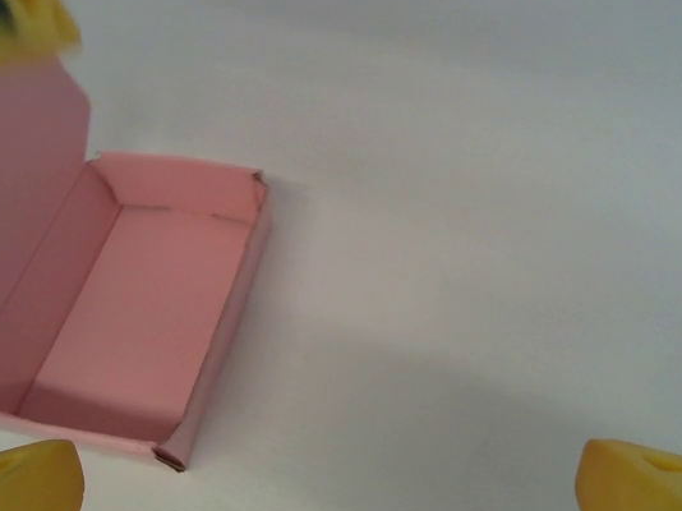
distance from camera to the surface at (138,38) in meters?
0.416 m

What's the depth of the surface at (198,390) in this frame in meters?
0.240 m

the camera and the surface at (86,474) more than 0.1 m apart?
yes

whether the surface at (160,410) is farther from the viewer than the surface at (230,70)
no

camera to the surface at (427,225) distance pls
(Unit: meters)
0.300 m

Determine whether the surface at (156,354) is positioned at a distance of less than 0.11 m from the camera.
no

